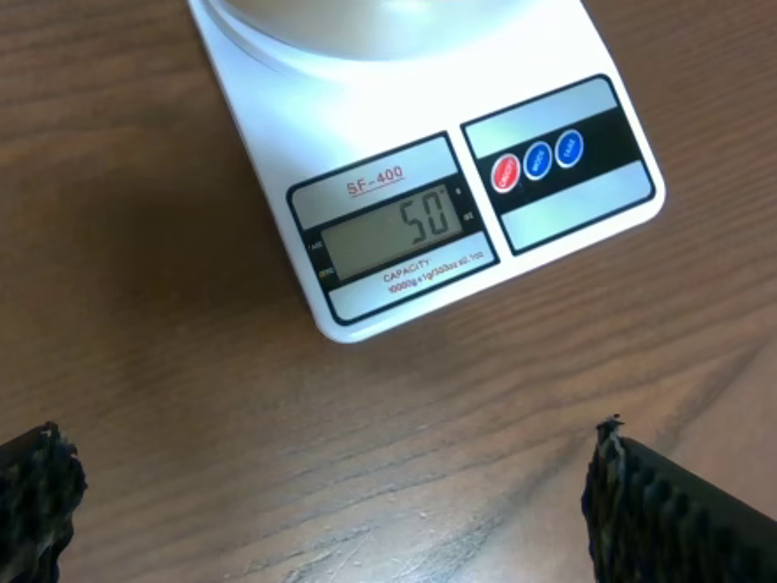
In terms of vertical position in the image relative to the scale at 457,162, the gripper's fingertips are further down.
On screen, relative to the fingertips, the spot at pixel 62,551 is lower.
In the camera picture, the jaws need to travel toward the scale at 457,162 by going up.
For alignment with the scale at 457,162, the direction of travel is right.
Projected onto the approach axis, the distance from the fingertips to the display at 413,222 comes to 5.2 in.
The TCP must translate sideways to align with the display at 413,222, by 1.1 in to the right.
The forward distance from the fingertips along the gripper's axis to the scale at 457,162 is 5.7 in.
